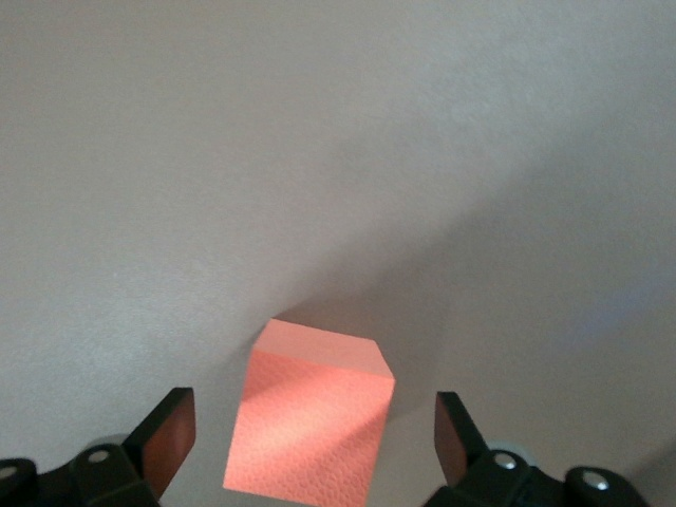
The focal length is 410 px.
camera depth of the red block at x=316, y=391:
16.7 cm.
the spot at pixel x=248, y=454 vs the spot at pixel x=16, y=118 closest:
The spot at pixel x=248, y=454.
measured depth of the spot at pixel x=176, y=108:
21.7 cm.
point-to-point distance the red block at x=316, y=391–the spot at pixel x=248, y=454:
3.8 cm.
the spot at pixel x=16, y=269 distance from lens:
22.0 cm.
